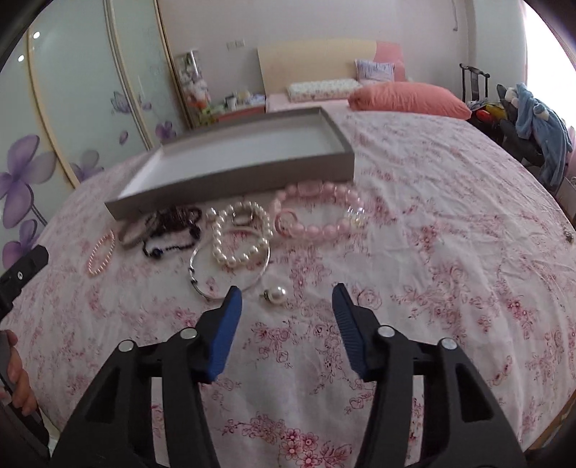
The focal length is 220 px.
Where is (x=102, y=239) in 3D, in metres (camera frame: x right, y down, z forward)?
(-0.251, 0.007, 0.224)

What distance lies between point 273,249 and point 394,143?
0.25 meters

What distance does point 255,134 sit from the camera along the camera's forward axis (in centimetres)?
35.8

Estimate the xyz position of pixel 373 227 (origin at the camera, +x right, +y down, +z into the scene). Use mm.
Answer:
(71, -5, 175)

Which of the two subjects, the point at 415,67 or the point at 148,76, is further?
the point at 415,67

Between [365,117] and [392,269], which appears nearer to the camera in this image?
[392,269]

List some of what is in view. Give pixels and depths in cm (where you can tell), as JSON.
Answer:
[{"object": "grey tray", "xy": [230, 181], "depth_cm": 21.9}, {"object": "large pink bead bracelet", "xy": [320, 214]}, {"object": "thin silver bangle", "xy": [230, 273]}, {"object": "single pearl earring", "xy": [275, 295], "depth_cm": 13.8}, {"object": "small pink pearl bracelet", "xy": [100, 253]}, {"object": "cloth-covered table", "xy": [450, 252], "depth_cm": 14.3}]

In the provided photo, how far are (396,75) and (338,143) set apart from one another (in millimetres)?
2289

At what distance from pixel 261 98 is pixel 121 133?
1.26m

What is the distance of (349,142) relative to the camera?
0.711 ft

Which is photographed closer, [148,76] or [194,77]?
[148,76]

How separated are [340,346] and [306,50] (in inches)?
90.45

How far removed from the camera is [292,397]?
0.320ft

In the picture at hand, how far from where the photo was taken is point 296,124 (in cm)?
35.6

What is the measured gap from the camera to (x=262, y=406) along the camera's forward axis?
95 mm

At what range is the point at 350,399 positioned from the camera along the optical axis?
0.301ft

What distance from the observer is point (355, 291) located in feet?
0.46

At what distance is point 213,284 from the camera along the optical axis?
159mm
